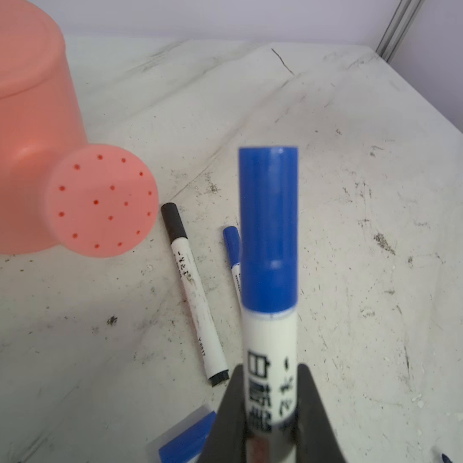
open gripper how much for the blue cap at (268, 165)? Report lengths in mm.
It measures about 12 millimeters.
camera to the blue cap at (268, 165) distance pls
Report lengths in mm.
Depth: 57 millimeters.
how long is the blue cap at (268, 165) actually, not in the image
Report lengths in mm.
Roughly 33 millimeters at its longest.
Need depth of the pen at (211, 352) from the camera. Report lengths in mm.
The pen at (211, 352) sits about 187 millimeters away.
